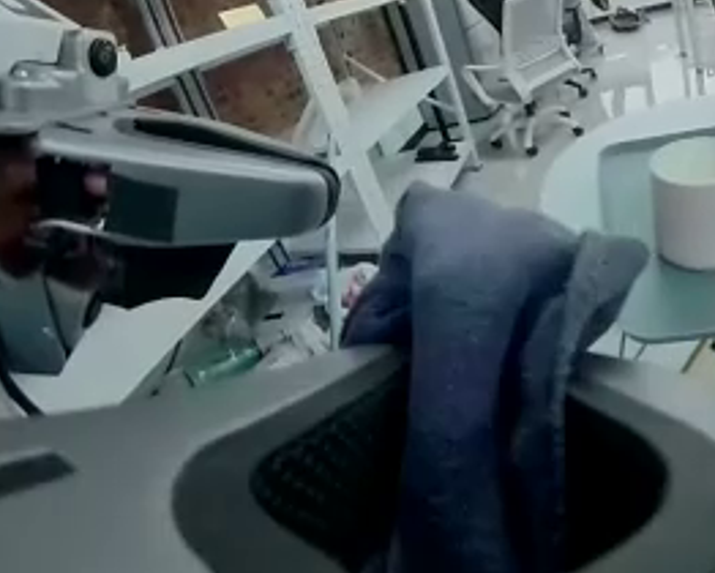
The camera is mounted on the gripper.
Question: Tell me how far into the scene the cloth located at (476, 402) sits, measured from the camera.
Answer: 8.8 cm

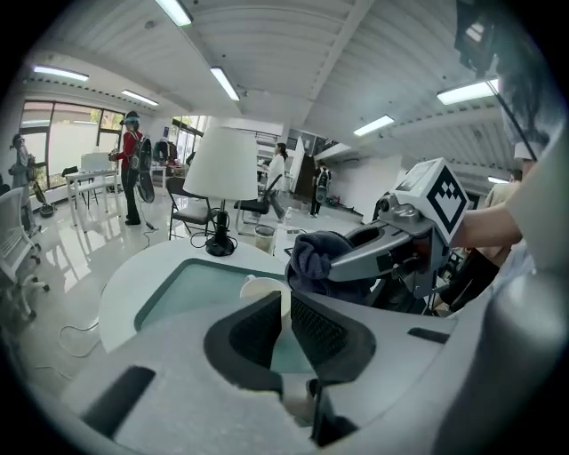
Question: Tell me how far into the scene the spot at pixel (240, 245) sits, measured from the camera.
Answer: 48.5 cm

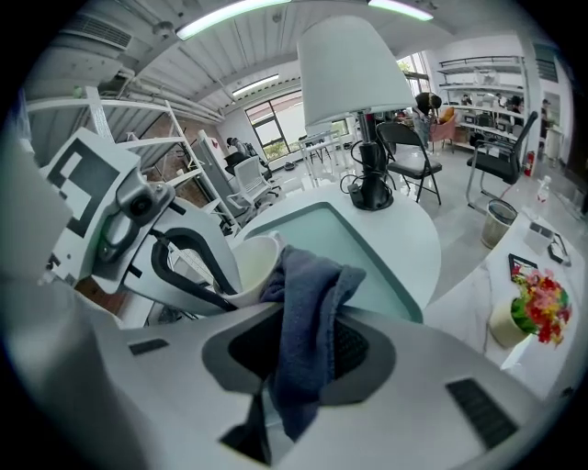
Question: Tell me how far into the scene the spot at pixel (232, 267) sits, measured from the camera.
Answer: 12.1 cm

